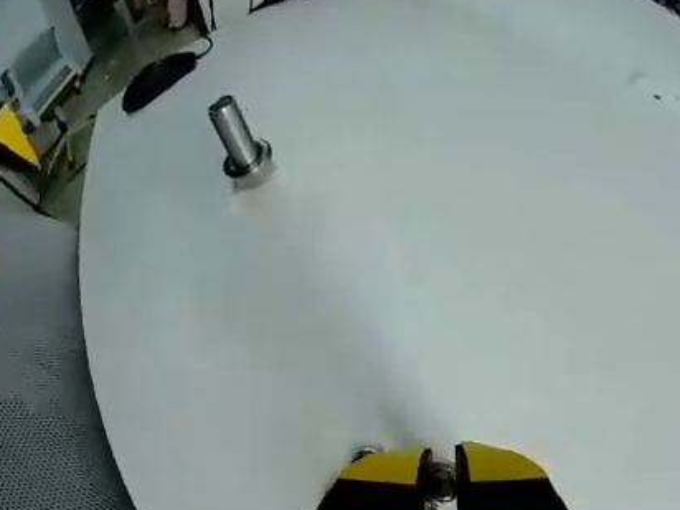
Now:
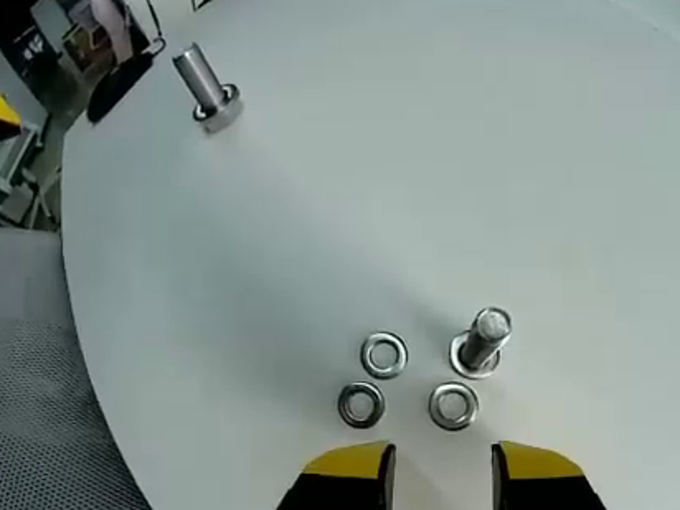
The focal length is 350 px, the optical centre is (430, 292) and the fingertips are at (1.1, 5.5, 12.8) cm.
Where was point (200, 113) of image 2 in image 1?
[231, 166]
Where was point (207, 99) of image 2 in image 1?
[239, 157]
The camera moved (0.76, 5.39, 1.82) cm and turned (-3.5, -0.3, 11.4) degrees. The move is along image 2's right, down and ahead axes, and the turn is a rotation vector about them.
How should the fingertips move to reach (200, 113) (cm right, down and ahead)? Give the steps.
Match in image 1: (231, 166)
Lens distortion: too large to triangulate
Depth by eye ~ 17.9 cm
Right of the camera ~ -15.9 cm
Down from the camera ~ -12.4 cm
From the fingertips = (right, down, depth) - fingertips = (-15.9, -12.4, 17.9) - (1.1, 5.5, 12.8) = (-17.0, -17.9, 5.1) cm
Between the fingers? no
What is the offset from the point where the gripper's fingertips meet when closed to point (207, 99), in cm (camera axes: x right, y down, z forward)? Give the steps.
Match in image 1: (239, 157)
Lens distortion: too large to triangulate
Depth by eye ~ 16.9 cm
Right of the camera ~ -14.7 cm
Down from the camera ~ -12.7 cm
From the fingertips = (right, down, depth) - fingertips = (-14.7, -12.7, 16.9) - (1.1, 5.5, 12.8) = (-15.8, -18.2, 4.1) cm
Between the fingers? no
